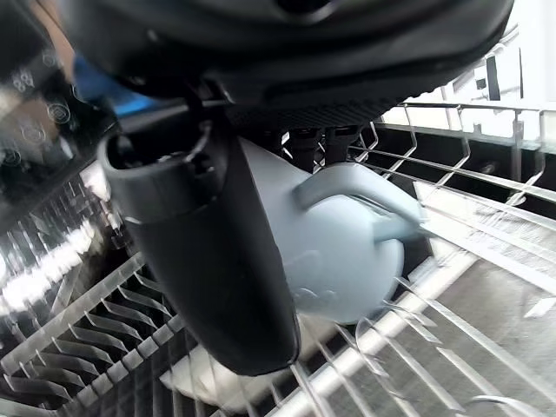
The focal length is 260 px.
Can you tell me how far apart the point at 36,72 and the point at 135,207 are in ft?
0.721

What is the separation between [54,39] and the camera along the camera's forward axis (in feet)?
0.615

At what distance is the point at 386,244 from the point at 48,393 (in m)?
0.401

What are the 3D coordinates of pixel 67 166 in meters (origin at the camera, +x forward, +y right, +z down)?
(0.227, -0.182, -0.043)

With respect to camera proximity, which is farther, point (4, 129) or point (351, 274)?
point (4, 129)

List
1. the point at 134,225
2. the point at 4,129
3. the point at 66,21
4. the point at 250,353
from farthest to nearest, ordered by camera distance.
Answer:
1. the point at 4,129
2. the point at 250,353
3. the point at 134,225
4. the point at 66,21

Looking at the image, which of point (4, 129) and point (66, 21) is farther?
point (4, 129)

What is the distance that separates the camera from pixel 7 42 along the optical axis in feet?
0.562

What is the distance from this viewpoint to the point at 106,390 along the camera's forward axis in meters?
0.311

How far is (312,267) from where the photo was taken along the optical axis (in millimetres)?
115

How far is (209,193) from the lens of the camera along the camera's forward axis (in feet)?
0.199

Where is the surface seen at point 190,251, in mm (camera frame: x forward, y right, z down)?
(68, -22, 9)

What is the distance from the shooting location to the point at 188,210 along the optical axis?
6.1cm

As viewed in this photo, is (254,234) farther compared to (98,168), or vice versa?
(98,168)

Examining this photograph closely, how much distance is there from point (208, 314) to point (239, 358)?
2.7 centimetres

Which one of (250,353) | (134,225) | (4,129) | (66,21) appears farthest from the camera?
(4,129)

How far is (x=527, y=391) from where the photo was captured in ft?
0.475

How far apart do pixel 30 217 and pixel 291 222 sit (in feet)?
0.827

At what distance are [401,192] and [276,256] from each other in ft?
0.208

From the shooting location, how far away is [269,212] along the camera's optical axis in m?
0.102

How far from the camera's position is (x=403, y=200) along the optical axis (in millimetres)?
116

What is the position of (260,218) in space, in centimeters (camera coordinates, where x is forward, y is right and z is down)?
(7.8, -0.5, 0.1)

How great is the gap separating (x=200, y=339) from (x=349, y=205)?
0.079 meters
